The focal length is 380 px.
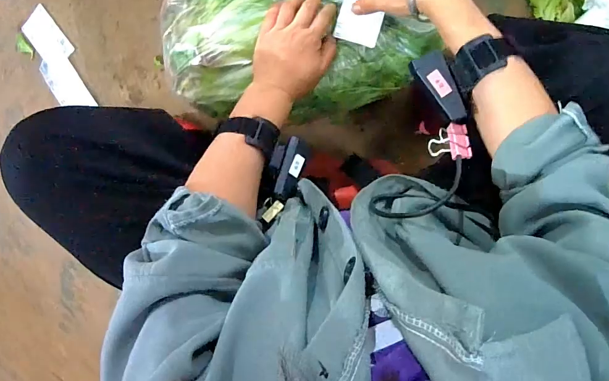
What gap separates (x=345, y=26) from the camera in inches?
16.30

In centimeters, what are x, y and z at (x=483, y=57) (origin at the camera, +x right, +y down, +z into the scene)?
(15.9, -11.7, 29.5)

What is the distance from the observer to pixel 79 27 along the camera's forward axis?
0.616 m

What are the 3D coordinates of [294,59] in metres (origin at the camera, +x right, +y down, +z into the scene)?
(-0.012, -0.144, 0.402)

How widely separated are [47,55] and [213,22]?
48.5 centimetres

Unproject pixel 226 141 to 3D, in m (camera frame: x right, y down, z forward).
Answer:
(-0.075, -0.046, 0.358)

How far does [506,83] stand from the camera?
288 mm

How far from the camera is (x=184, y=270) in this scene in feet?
0.851

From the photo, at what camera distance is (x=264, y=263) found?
0.266m

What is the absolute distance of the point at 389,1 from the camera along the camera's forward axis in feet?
1.112

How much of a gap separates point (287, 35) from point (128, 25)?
429mm

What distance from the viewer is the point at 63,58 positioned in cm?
63.0

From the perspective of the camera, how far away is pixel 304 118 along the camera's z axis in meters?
0.478

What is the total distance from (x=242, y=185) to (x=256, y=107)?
87 mm

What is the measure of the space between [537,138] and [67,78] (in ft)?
2.603

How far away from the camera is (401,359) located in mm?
194
